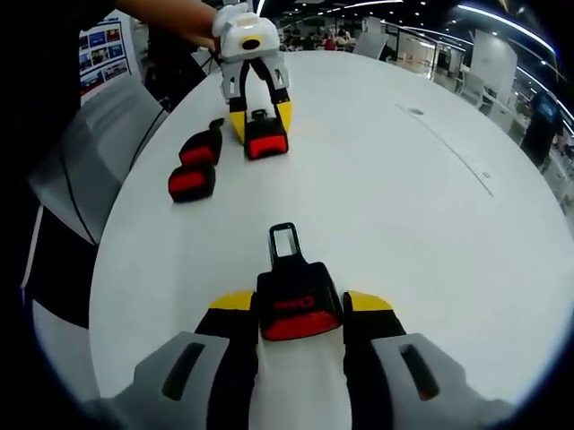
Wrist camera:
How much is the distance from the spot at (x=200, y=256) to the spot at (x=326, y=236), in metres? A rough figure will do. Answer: 0.11 metres
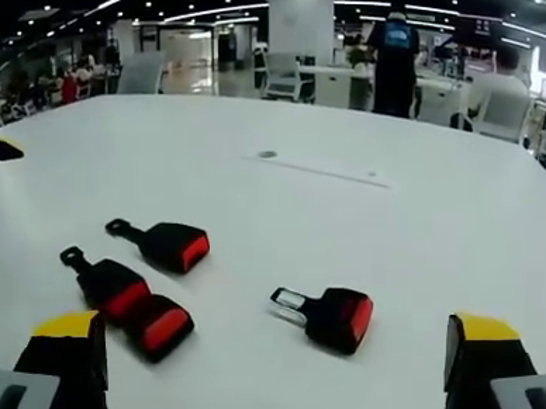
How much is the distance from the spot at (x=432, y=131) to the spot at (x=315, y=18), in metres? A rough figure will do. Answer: 5.00 metres
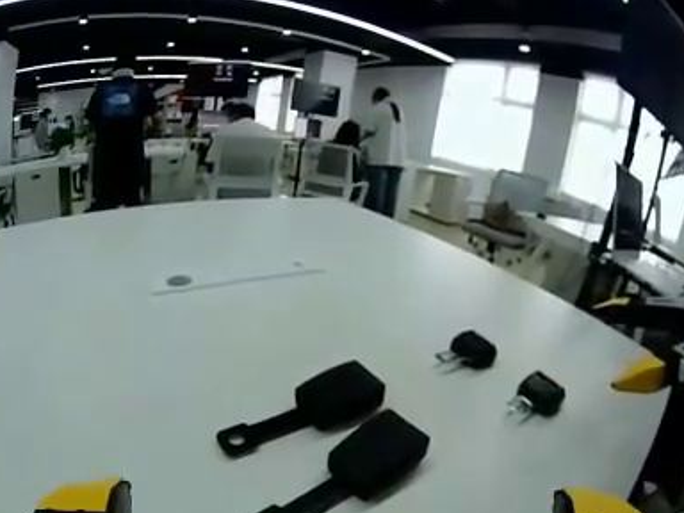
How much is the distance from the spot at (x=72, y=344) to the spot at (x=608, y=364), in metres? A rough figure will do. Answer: 0.77 metres
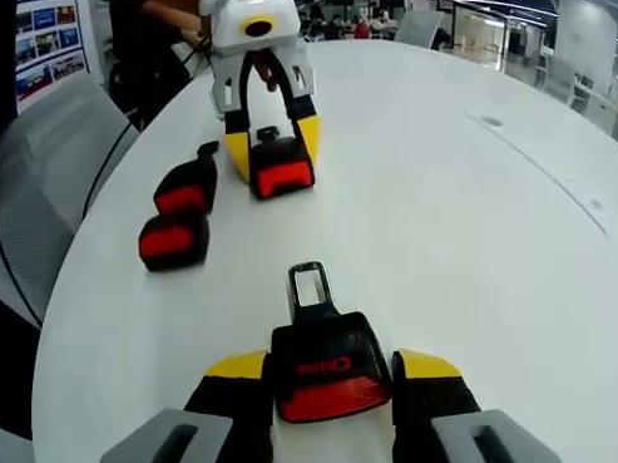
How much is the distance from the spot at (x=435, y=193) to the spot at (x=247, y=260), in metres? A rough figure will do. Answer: 0.16 metres
